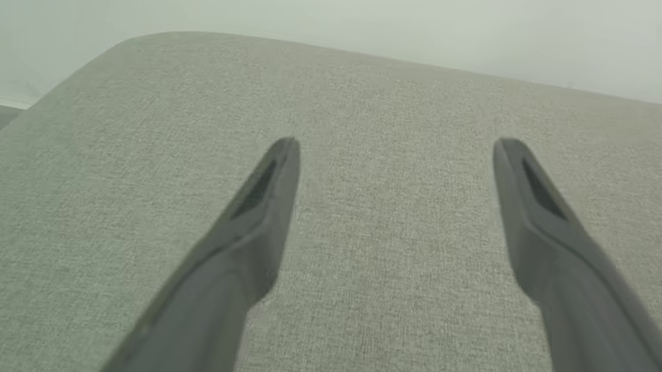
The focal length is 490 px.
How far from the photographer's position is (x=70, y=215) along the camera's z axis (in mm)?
306

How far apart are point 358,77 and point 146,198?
0.207 metres

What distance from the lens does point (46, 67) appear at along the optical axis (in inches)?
30.16

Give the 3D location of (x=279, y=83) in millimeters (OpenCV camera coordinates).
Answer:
(-44, -87, 415)

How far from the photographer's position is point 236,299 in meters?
0.082

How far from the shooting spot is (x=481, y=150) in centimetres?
35.4

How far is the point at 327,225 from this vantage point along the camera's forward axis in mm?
298

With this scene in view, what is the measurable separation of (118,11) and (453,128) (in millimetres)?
534

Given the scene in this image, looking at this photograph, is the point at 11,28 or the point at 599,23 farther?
the point at 11,28

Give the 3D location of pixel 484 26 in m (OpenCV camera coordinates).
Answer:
(0.197, -0.204, 0.591)

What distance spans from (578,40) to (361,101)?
364 mm

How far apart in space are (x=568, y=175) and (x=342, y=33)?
0.390m

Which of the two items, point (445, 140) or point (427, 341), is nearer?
point (427, 341)

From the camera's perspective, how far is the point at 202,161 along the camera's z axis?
0.339 m

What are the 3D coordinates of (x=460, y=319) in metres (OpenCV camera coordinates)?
(0.067, 0.068, 0.257)

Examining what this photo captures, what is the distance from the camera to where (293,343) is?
251 mm

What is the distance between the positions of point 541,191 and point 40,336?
250mm

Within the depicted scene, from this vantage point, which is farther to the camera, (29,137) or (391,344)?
(29,137)

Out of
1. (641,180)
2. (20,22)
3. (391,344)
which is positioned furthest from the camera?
(20,22)

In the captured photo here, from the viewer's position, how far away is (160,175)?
0.329 metres

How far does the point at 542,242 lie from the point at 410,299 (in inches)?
7.67

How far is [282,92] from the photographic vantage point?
0.404 m

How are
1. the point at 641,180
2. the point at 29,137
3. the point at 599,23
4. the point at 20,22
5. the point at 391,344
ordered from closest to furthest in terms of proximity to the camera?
the point at 391,344, the point at 641,180, the point at 29,137, the point at 599,23, the point at 20,22
